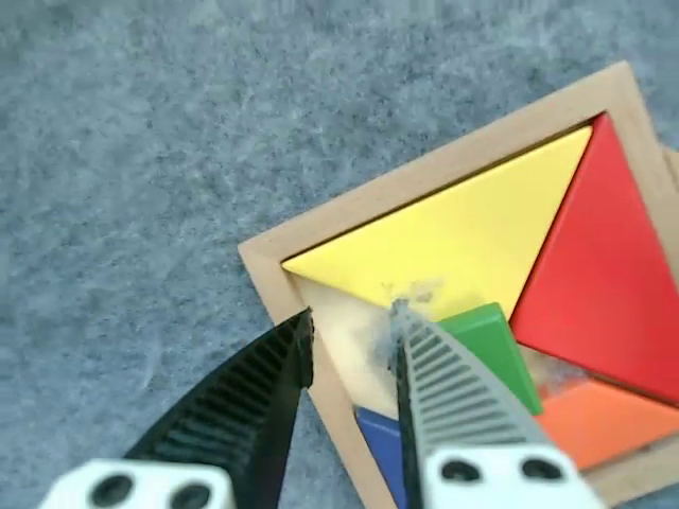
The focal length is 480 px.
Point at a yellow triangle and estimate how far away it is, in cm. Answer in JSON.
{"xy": [456, 234], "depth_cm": 13.7}
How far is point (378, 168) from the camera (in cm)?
14.5
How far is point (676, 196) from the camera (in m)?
0.131
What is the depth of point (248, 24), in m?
0.142
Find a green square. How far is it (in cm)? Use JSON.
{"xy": [498, 337], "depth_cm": 12.6}
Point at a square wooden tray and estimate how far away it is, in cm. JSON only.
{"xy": [424, 175], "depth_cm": 13.6}
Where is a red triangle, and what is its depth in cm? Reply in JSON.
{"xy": [594, 256], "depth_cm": 13.4}
